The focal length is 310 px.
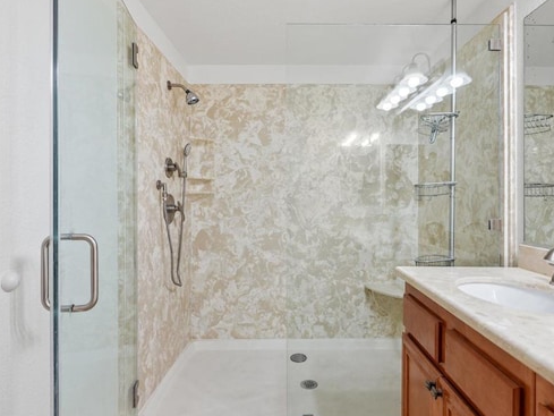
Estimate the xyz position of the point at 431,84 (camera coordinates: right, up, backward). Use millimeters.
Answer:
(925, 742, -1796)

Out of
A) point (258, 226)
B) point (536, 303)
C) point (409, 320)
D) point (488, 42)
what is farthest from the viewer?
point (258, 226)

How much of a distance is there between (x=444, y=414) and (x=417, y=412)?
27 centimetres

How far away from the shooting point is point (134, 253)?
4.97 feet

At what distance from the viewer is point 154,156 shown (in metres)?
2.03

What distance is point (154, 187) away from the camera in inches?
80.1

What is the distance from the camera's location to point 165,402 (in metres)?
2.02

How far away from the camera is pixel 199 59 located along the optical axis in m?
2.59

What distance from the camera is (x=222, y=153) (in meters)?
2.71

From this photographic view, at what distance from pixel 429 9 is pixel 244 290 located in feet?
8.00

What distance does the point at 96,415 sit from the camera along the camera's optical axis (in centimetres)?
117

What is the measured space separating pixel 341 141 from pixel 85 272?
1.41 meters

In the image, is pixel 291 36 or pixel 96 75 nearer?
pixel 96 75

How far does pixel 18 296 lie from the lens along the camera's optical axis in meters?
1.04

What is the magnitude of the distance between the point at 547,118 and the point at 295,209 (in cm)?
130

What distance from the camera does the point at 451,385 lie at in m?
0.94

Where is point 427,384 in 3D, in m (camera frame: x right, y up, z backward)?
(0.52, -0.61, -1.07)

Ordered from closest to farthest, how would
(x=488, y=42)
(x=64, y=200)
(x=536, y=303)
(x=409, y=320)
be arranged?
(x=64, y=200), (x=536, y=303), (x=409, y=320), (x=488, y=42)

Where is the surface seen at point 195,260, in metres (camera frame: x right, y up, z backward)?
(-0.70, -0.44, -2.75)

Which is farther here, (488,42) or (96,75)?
(488,42)

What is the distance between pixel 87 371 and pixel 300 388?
1.11 m

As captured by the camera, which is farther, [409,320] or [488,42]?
[488,42]

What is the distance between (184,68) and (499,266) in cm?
263
